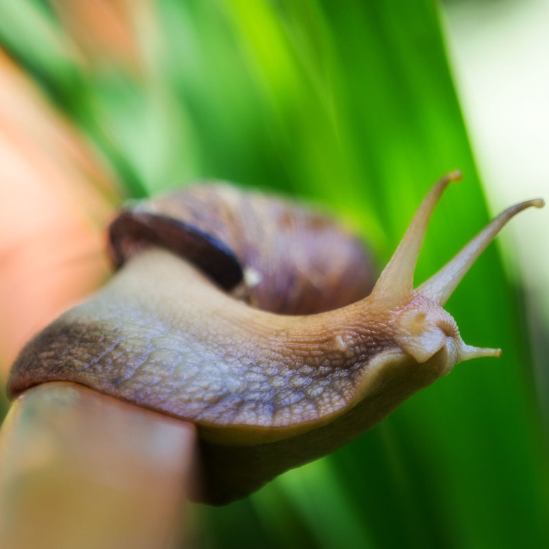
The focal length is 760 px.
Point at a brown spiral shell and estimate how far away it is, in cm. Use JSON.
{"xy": [253, 247], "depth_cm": 11.0}
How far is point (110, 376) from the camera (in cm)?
7.9
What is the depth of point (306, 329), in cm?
8.6
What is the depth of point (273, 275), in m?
0.11
